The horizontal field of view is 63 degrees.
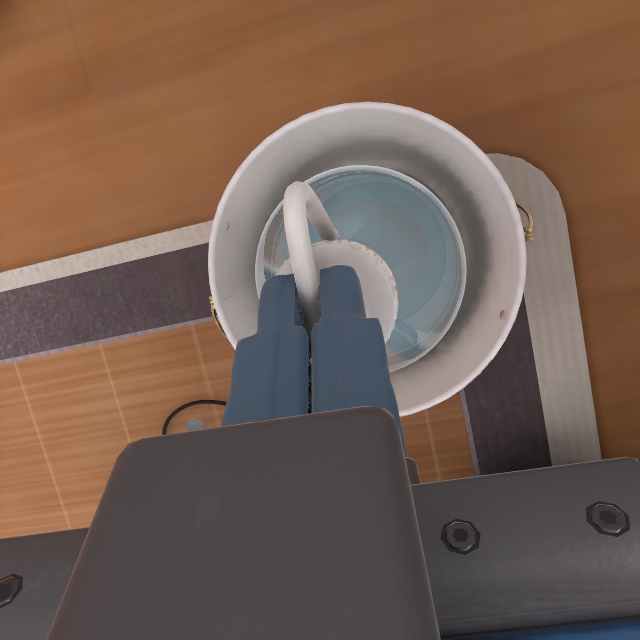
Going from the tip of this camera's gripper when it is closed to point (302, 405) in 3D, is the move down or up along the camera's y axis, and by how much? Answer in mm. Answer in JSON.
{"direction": "down", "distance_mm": 21}

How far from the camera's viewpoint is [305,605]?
0.04 m

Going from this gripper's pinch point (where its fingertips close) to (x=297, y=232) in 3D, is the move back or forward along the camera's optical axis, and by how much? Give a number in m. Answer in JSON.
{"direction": "back", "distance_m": 0.021}

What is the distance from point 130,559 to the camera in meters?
0.04

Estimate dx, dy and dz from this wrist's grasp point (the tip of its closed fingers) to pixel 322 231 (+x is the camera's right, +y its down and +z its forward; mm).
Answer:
(2, -27, 22)

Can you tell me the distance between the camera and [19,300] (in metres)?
0.49

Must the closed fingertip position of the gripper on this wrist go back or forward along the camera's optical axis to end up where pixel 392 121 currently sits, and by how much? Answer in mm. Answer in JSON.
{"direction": "forward", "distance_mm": 132}

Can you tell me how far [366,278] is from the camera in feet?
0.56

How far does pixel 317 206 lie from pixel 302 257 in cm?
3.1

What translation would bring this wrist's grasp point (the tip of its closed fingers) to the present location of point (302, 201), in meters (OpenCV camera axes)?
(-0.004, -0.029, -0.019)

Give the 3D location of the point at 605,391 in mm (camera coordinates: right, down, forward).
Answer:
(235, 59, 428)

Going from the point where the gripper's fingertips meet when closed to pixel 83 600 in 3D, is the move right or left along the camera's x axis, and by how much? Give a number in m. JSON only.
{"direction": "left", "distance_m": 0.019}

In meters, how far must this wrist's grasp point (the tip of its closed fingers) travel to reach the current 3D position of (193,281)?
0.33

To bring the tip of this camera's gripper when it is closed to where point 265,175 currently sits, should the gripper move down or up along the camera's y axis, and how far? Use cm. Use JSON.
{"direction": "up", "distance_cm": 8.5}

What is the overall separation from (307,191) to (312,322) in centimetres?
3.7

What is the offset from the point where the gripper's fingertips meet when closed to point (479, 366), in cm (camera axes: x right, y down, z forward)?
(9.1, 2.9, 13.5)

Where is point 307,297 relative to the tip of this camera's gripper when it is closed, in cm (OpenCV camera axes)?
(-0.2, -0.3, -1.7)

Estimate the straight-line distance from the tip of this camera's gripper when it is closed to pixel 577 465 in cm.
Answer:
9.8

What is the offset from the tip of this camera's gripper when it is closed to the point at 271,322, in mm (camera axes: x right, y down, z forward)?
(-11, 4, -28)
